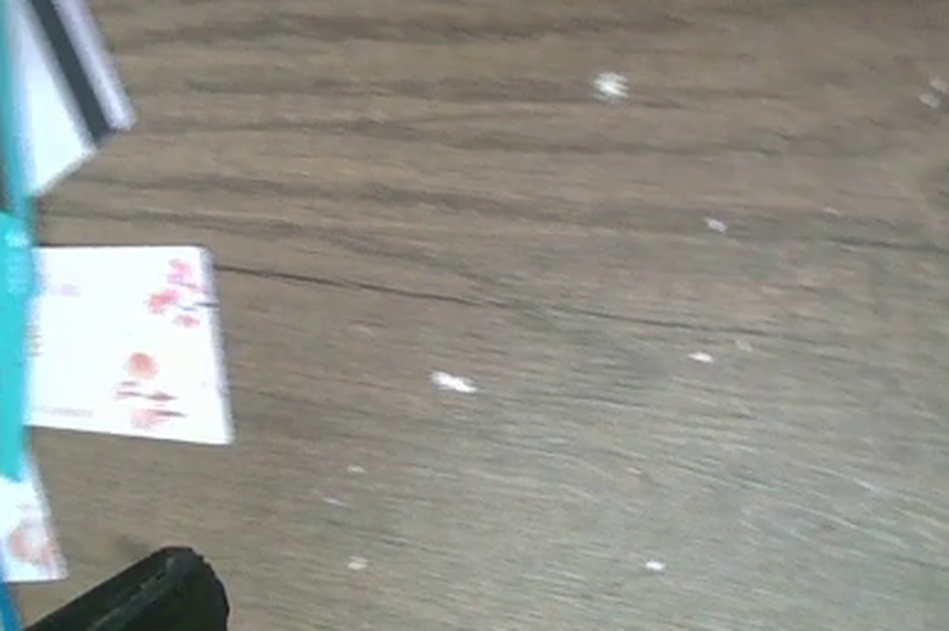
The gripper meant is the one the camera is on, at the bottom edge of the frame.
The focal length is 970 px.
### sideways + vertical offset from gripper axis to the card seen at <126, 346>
Left: 12.9cm, down: 6.2cm

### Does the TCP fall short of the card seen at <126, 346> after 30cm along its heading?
No

